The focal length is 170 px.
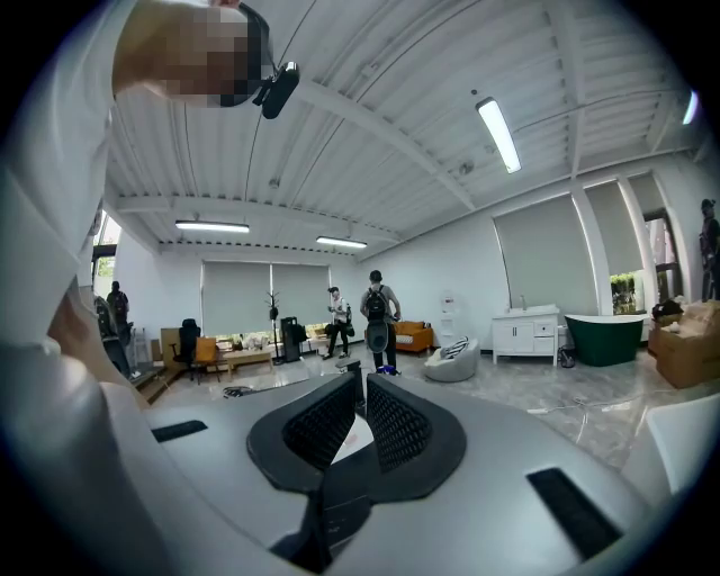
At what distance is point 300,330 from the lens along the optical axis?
4087 millimetres

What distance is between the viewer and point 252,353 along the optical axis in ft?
9.462

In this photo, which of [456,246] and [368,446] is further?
[456,246]

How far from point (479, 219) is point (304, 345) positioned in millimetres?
4955

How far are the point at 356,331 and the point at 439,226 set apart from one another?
3.702 metres

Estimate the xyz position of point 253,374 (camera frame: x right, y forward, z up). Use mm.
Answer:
(-2074, 2738, -1652)

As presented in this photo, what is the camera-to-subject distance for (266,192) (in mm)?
2065

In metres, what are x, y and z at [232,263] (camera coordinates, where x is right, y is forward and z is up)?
(-3.184, 3.570, 0.605)

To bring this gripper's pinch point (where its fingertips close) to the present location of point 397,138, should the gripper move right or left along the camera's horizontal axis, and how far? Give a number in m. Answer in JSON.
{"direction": "right", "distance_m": 0.361}

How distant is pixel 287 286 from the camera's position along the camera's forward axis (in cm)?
429.0

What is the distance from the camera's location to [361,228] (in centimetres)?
342.0

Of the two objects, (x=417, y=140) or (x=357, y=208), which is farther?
(x=357, y=208)

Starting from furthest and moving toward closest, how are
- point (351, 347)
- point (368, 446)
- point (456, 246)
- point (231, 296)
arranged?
point (351, 347) → point (231, 296) → point (456, 246) → point (368, 446)

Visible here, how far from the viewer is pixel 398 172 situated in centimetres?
201.2

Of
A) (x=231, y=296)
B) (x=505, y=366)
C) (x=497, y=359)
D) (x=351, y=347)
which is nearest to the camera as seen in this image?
(x=505, y=366)

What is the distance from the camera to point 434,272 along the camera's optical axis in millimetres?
3549

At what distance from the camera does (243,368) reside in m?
2.966

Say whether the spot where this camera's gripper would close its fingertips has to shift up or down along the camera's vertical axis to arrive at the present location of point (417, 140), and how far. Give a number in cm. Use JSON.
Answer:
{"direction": "up", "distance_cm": 170.2}

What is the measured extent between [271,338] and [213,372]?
1.581 meters

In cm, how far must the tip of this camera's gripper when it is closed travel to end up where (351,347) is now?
478.0

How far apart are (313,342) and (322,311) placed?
924 millimetres

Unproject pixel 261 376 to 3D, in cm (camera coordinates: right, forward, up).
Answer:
(-184.5, 266.1, -162.7)

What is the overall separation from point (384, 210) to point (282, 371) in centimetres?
365.2

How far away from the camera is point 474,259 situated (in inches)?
114.03

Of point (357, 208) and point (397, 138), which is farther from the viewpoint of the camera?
point (357, 208)

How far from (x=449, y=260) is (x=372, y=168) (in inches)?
93.82

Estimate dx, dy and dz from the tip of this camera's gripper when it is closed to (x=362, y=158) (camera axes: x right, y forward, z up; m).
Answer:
(0.022, 1.616, 1.601)
